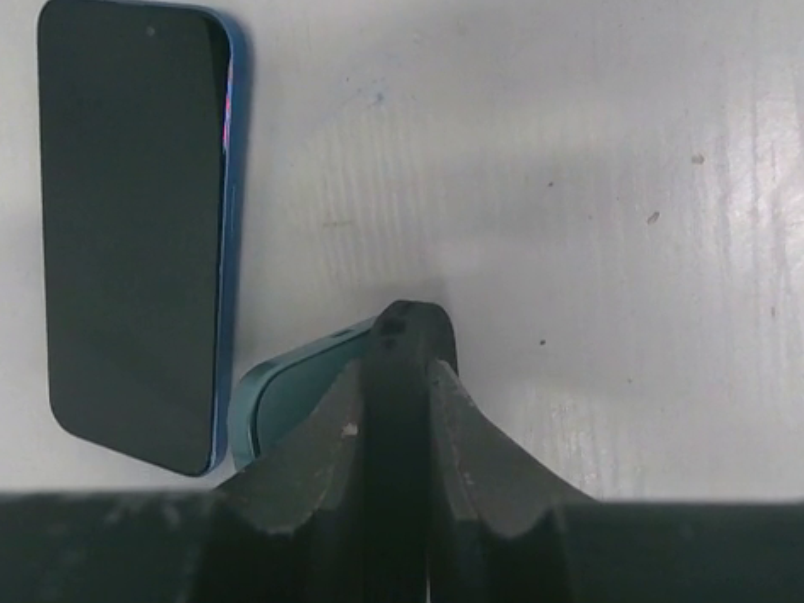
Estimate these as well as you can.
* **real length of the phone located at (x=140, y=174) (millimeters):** 145
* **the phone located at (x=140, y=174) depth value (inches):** 8
